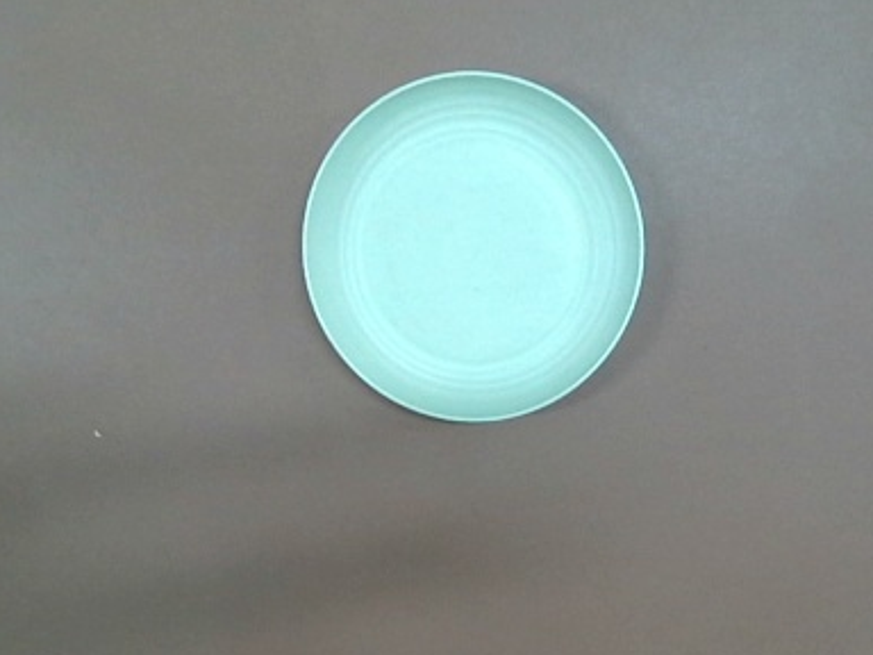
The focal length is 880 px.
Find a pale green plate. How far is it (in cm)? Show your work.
Location: (471, 249)
Edge pixels: (350, 124), (596, 370)
Size in pixels = √((596 − 350)² + (370 − 124)²) = 348 px
Actual size ≈ 22.9 cm
Distance = focal length × actual size / size in pixels = 880 × 22.9 / 348 = 57.9 cm
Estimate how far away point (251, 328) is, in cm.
61.8
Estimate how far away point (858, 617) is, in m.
0.65
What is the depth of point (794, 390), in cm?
61.8
